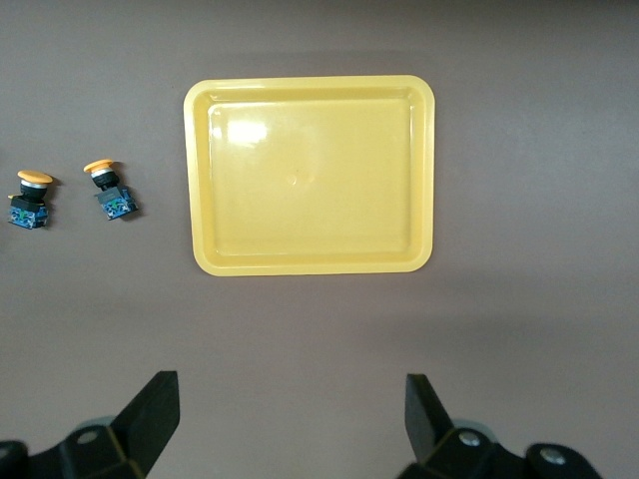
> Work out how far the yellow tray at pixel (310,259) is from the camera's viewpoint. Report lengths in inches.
22.2 in.
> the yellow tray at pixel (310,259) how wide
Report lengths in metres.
0.337 m.
